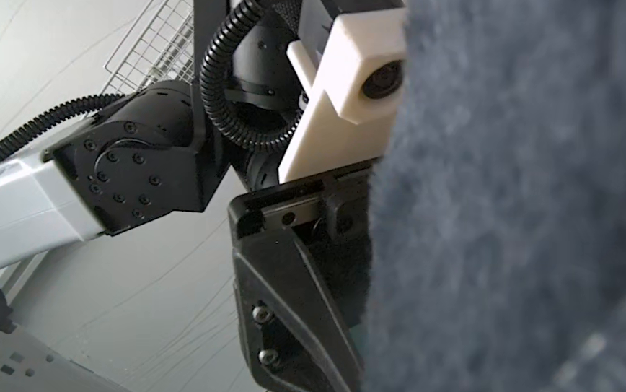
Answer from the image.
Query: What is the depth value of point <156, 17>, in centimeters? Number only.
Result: 62.8
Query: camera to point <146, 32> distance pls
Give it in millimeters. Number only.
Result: 634
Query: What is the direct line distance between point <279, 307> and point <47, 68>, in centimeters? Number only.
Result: 60.0
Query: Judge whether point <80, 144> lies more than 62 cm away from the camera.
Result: no
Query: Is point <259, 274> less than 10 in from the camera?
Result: yes
